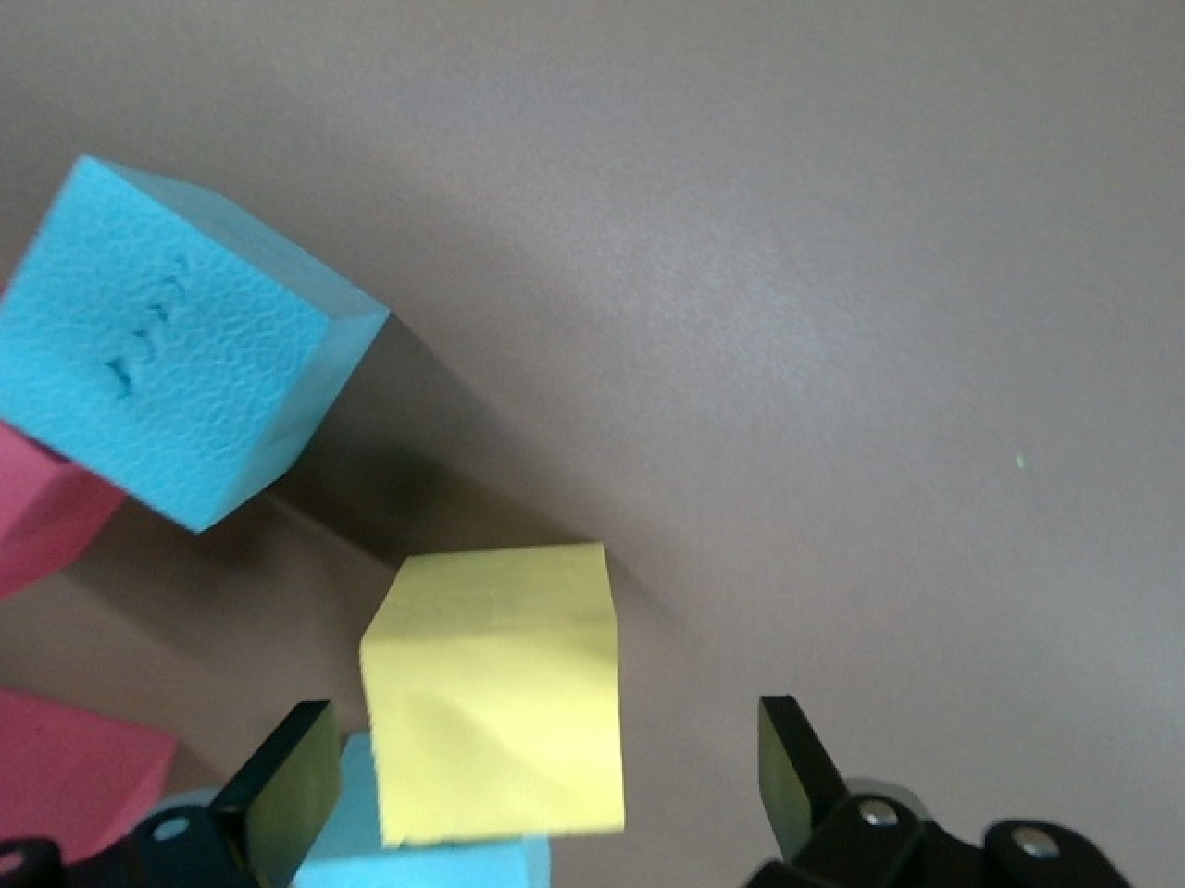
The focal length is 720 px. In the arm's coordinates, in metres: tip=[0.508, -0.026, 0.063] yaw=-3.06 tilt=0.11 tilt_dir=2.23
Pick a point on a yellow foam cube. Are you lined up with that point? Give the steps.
Yellow foam cube: pixel (495, 690)
Where the gripper would land: (549, 688)
Gap right in the image ≈ -0.013 m
Gap up in the image ≈ 0.000 m
Image right, in the arm's axes = (cos(yaw), sin(yaw)) = (cos(-3.06), sin(-3.06)) = (-0.997, -0.082)
Image up, in the arm's axes = (-sin(yaw), cos(yaw)) = (0.082, -0.997)
Move = gap right · image right + gap up · image up = -0.013 · (-0.997, -0.082) + 0.000 · (0.082, -0.997) = (0.013, 0.001) m
Target = tip + move = (0.508, -0.026) + (0.013, 0.001) = (0.521, -0.025) m
Distance to move = √(0.013² + 0.001²) = 0.013 m
Lined up (within 0.02 m)? 0.013 < 0.02, so yes
